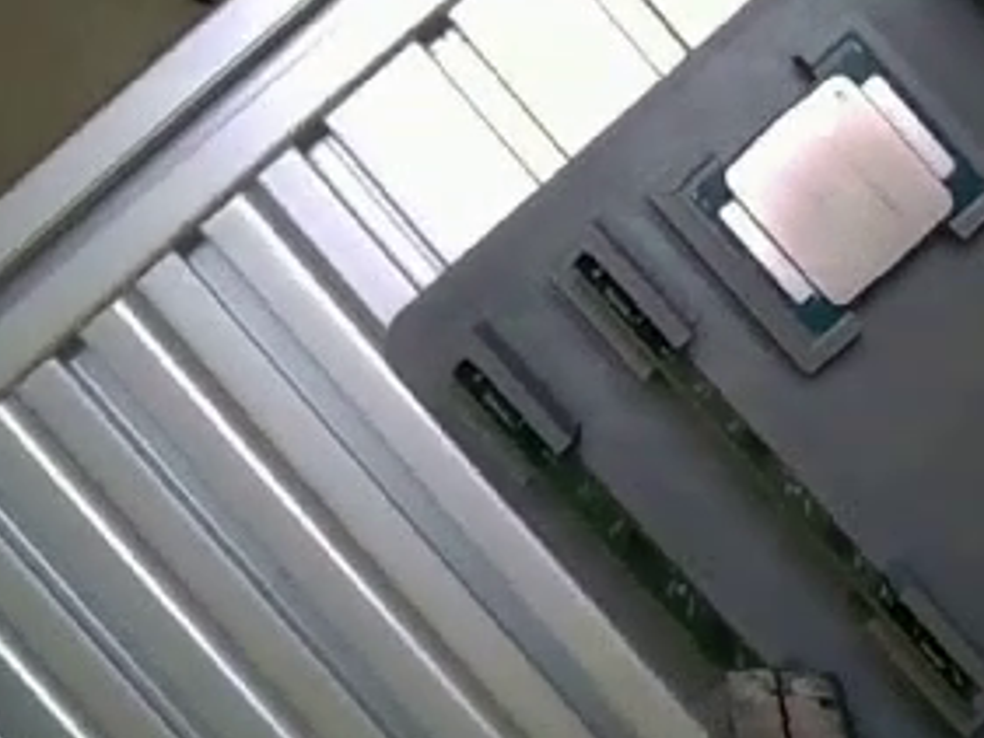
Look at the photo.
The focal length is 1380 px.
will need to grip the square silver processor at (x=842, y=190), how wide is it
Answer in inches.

1.9 inches

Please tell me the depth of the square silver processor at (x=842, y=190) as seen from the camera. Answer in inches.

12.4 inches

